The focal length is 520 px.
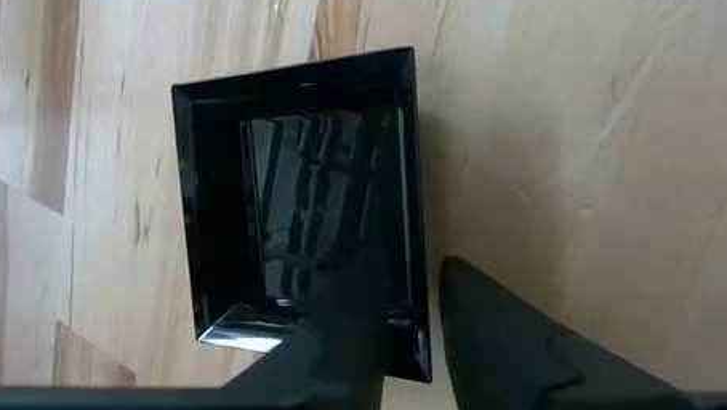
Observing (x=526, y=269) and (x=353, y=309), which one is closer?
(x=353, y=309)

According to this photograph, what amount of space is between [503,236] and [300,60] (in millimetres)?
61

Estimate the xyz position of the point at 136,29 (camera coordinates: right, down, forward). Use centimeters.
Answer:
(-6.4, -4.9, 14.5)

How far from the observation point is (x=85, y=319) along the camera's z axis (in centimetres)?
17.2

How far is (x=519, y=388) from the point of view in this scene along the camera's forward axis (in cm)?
6.5

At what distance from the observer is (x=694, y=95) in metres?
0.086

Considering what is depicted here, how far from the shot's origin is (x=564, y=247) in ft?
0.325

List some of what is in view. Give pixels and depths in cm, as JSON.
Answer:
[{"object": "square glossy black plate", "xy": [305, 199], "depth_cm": 11.8}]

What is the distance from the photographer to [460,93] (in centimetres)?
10.5

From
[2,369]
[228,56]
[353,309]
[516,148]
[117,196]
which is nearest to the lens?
[353,309]

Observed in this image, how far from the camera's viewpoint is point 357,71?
98 millimetres

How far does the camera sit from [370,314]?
3.08 inches

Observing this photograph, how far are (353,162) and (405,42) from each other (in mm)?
28

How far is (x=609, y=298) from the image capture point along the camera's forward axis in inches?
3.79

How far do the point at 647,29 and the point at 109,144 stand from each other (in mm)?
143

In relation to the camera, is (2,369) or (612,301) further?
(2,369)

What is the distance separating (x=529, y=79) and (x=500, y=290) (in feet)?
0.133

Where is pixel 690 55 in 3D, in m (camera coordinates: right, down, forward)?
(0.055, -0.025, 0.085)
